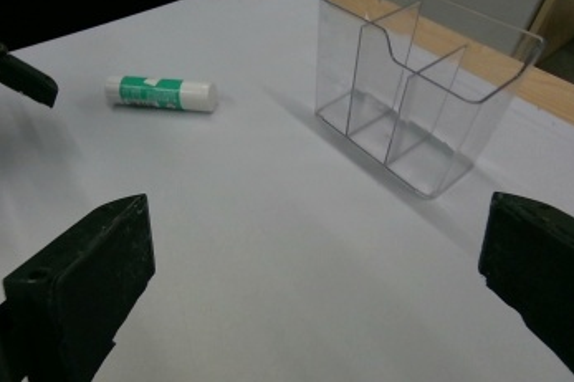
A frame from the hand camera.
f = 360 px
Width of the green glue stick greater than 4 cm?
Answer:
no
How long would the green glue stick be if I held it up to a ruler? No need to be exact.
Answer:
I'd guess 10 cm.
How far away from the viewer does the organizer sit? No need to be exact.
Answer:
Around 26 cm.
